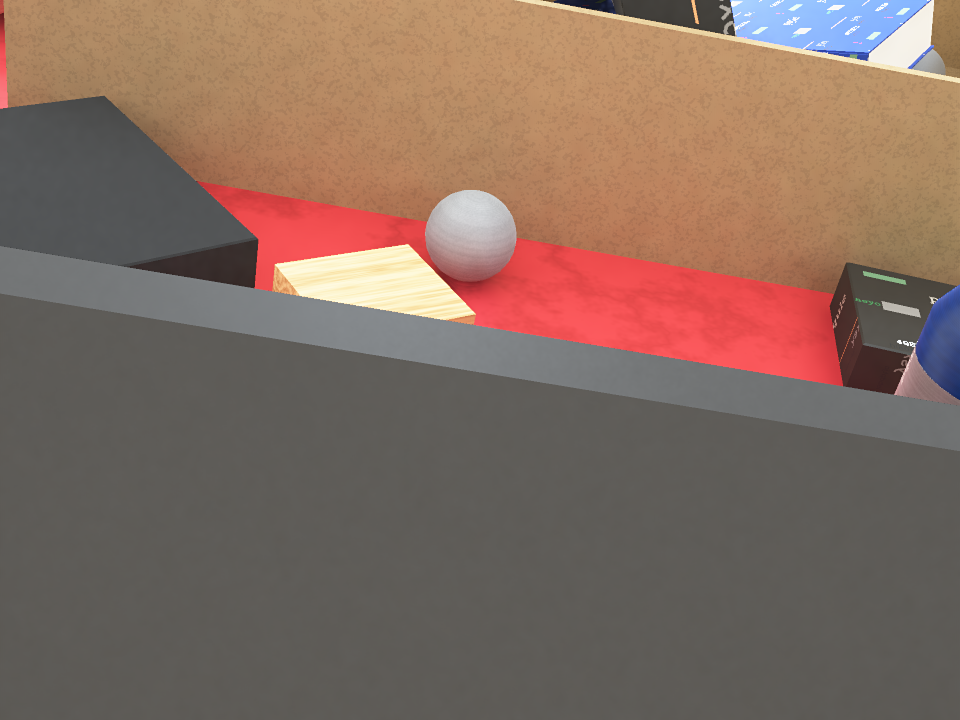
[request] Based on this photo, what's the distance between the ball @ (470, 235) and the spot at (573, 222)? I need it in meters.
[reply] 0.085 meters
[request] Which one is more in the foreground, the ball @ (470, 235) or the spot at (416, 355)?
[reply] the spot at (416, 355)
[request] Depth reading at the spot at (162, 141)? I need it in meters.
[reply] 0.635 meters
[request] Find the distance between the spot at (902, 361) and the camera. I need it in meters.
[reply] 0.571 meters
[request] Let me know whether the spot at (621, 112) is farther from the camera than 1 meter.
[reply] no
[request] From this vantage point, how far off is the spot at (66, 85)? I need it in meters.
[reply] 0.621 meters
